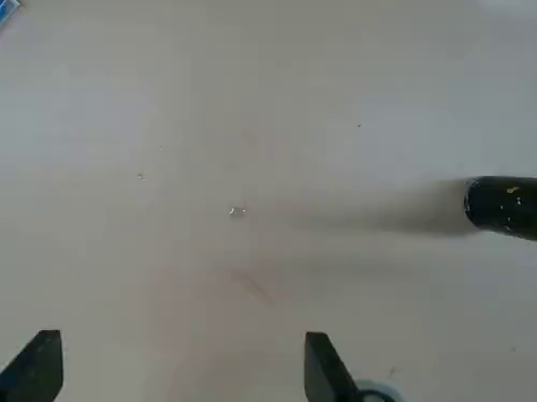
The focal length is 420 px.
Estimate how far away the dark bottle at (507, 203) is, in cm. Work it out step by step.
True size ≈ 8.3 cm
Edges: (506, 234), (508, 176)
Apparent size = √((508 - 506)² + (234 - 176)²) = 58 px
Depth = focal length · true size / apparent size = 420 · 8.3 / 58 = 60.1 cm
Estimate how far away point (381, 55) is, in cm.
62.2
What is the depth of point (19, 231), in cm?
62.0
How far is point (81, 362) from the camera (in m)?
0.643
